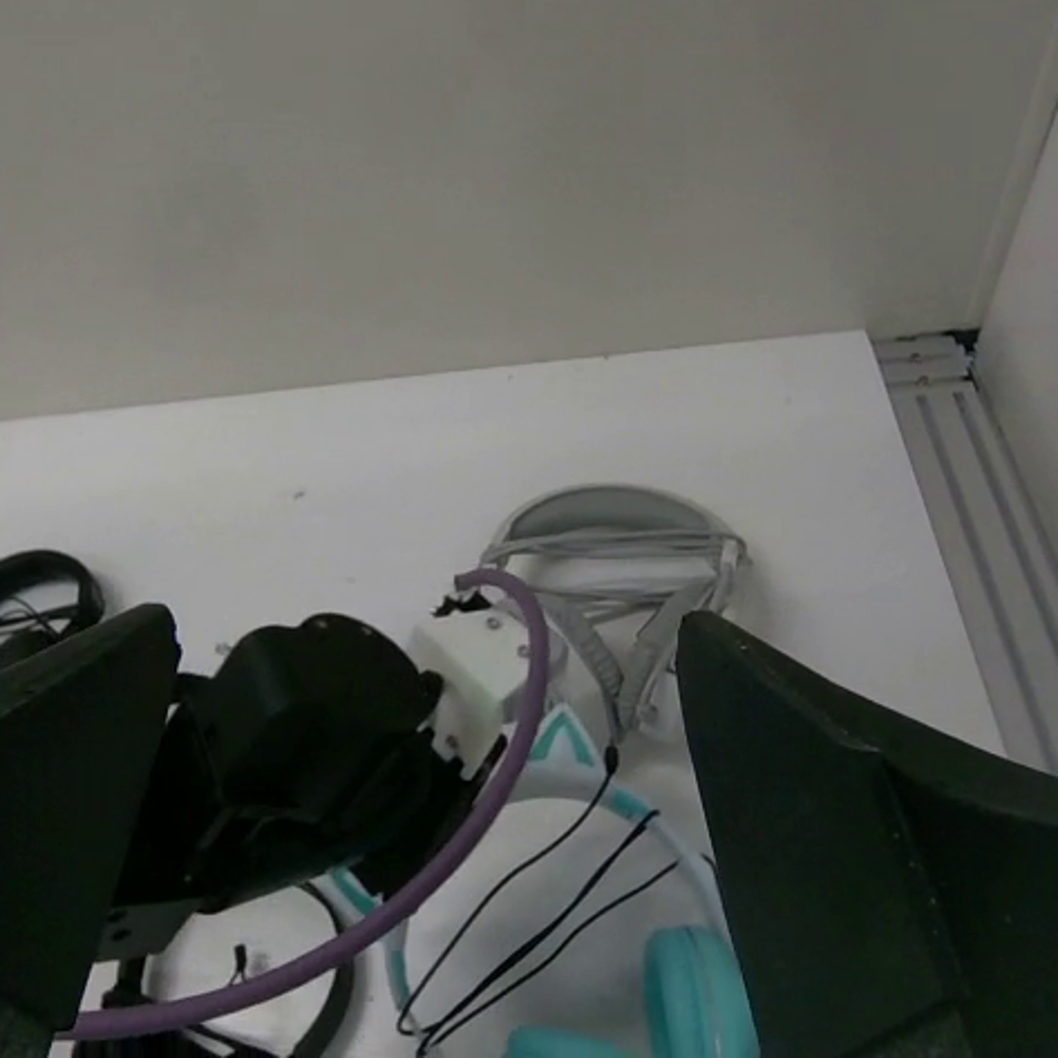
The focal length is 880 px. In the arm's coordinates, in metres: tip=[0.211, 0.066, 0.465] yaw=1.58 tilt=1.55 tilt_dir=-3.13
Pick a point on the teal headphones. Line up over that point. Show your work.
Teal headphones: pixel (696, 1007)
Where the gripper would land: (623, 1029)
Error right in the picture: about 0.039 m
Error up in the picture: about -0.001 m
Picture right, in the arm's axes = (cos(yaw), sin(yaw)) = (cos(1.58), sin(1.58)) = (-0.009, 1.000)
Picture up, in the arm's axes = (-sin(yaw), cos(yaw)) = (-1.000, -0.009)
Move = error right * picture right + error up * picture up = 0.039 * (-0.009, 1.000) + (-0.001) * (-1.000, -0.009) = (0.001, 0.039) m
Target = tip + move = (0.211, 0.066) + (0.001, 0.039) = (0.212, 0.105) m
Length of the move = sqrt(0.001^2 + 0.039^2) = 0.039 m
Already lined up (within 0.02 m)? 0.039 >= 0.02, so no
